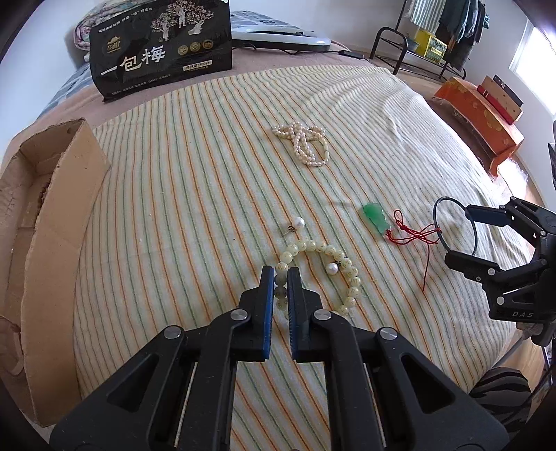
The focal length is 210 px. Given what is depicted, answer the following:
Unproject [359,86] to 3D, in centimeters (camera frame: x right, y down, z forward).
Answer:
(13.0, -21.3, 27.8)

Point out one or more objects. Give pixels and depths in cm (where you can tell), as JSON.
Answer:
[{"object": "striped cloth", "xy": [208, 194], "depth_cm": 15.8}, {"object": "pearl necklace", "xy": [306, 142]}, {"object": "cream bead bracelet", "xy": [342, 265]}, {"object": "black printed bag", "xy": [160, 48]}, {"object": "open cardboard box", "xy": [41, 215]}]

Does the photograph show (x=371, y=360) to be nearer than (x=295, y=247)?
Yes

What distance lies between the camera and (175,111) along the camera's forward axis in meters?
0.206

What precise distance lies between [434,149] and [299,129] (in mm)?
207

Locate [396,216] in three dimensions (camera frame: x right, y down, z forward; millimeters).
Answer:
(103, -3, 168)

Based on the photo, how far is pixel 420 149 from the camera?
223mm

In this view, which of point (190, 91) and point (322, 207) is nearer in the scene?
point (322, 207)

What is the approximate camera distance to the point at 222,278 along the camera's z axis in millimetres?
130

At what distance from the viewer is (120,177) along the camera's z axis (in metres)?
0.158

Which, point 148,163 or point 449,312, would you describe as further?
point 148,163

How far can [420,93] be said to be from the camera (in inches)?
45.08

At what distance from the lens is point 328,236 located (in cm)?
15.2

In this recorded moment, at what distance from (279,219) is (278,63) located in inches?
12.17

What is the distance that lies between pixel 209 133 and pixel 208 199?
0.079m

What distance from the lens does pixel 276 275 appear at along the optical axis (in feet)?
0.412

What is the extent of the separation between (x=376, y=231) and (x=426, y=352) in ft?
0.364

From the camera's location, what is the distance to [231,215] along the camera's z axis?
0.152 metres
